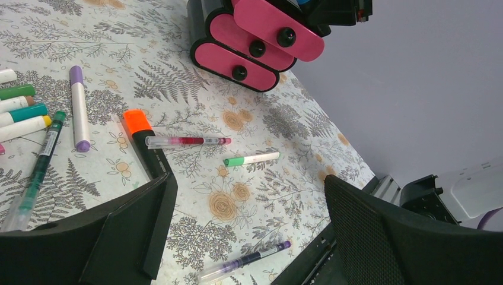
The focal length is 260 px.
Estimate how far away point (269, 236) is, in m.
0.343
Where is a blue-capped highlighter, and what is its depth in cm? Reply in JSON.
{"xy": [11, 117], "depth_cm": 23.5}
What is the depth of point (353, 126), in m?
0.763
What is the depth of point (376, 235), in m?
0.085
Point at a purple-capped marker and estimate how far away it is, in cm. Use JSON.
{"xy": [80, 126], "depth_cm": 26.9}
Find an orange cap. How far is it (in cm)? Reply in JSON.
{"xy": [135, 118], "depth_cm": 31.1}
